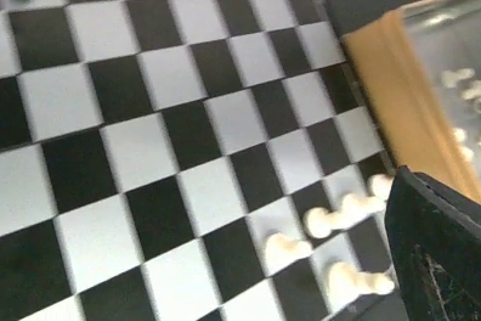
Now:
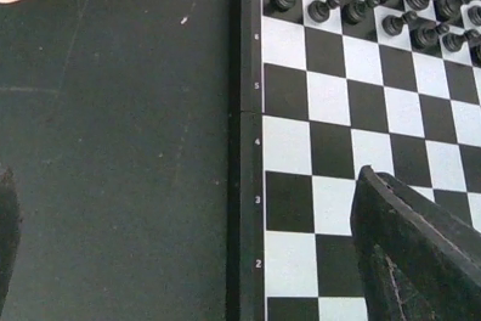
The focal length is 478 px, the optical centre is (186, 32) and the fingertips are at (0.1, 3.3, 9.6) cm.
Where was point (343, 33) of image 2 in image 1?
[67, 3]
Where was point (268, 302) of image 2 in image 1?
out of view
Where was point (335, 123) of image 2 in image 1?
[78, 129]
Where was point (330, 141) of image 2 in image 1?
[75, 156]
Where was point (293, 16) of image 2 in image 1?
out of view
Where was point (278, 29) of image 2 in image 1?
out of view
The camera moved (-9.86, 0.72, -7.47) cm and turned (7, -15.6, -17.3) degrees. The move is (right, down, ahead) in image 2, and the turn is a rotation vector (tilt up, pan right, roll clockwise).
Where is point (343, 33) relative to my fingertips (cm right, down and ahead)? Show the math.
Match in image 1: (67, 3)
Lens distortion: small
Corrected for the turn = (67, 3) rotated by (-7, 15.6, 17.3) degrees = (203, 47)
Parallax in x = 203 - 343 = -140 px
Pixels from centre = 203 - 186 = 17 px
Depth = (focal length * move right - pixels from centre * move ahead) / parallax = (478 * (-9.86) - 17 * (-7.47)) / (-140) = (-4713.08 - (-126.99)) / (-140) = -4586.09 / (-140) = 32.8 cm
Right of the camera = (x - centre x) * depth / focal length = (343 - 186) * 32.8 / 478 = 10.8 cm
Down from the camera = (y - centre y) * depth / focal length = (33 - 32) * 32.8 / 478 = 0.1 cm
Offset = (right, down, depth) - fingertips = (10.8, 0.1, 32.8) - (0.1, 3.3, 9.6) = (10.7, -3.2, 23.2) cm
Is that point where the fingertips would close? no
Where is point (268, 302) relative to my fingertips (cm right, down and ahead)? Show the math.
Match in image 1: out of view, so can't triangulate
Estimated depth ~ 24.0 cm
Right of the camera = (x - centre x) * depth / focal length = (268 - 186) * 24.0 / 478 = 4.1 cm
Down from the camera = (y - centre y) * depth / focal length = (302 - 32) * 24.0 / 478 = 13.6 cm
Offset = (right, down, depth) - fingertips = (4.1, 13.6, 24.0) - (0.1, 3.3, 9.6) = (4.0, 10.3, 14.4) cm
Is that point where the fingertips would close? no
